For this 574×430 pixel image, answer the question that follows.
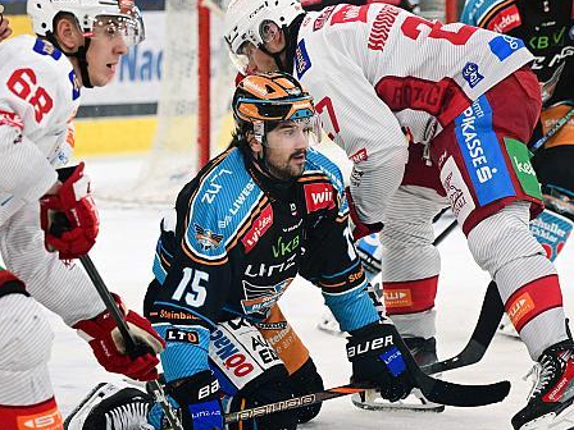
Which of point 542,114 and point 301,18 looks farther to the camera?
point 542,114

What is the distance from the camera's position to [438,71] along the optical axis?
7393 mm

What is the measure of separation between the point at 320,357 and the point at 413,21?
147 centimetres

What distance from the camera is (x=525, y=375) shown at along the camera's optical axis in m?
7.55

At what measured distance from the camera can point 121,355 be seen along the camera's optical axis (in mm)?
5853

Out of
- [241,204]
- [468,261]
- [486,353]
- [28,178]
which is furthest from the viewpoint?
[468,261]

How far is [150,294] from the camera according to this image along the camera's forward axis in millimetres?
7061

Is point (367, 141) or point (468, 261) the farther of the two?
point (468, 261)

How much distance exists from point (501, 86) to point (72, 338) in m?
2.18

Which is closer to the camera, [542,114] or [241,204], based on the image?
[241,204]

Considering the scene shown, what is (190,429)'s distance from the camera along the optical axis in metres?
6.56

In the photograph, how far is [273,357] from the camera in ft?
23.3

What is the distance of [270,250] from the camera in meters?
6.86

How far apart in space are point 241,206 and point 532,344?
726mm

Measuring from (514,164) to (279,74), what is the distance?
611mm

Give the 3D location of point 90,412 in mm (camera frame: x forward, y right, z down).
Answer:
(7022, -428, 431)

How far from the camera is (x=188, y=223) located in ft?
22.0

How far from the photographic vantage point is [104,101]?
1717cm

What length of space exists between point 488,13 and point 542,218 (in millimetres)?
648

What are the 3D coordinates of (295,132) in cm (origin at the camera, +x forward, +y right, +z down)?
(673, 2, -17)

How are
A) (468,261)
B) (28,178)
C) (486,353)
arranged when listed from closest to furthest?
(28,178) < (486,353) < (468,261)

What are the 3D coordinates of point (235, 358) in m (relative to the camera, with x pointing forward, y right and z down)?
(7.04, -0.11, 0.31)

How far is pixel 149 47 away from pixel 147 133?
1.63ft
